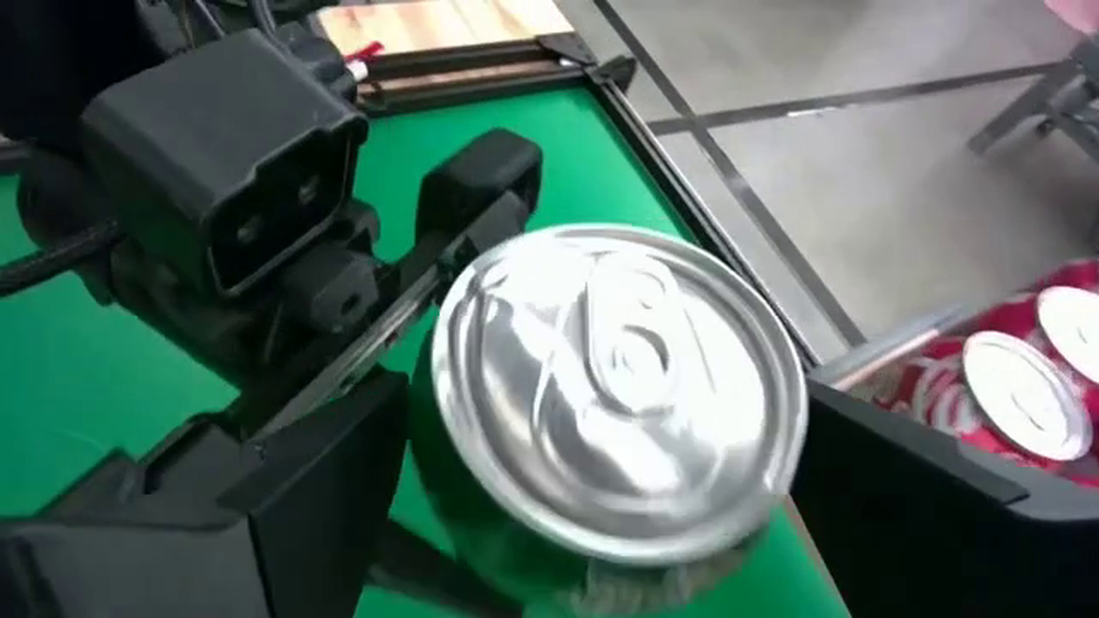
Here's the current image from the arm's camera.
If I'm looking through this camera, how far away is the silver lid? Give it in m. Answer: 0.068 meters
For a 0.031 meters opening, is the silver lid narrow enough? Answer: No
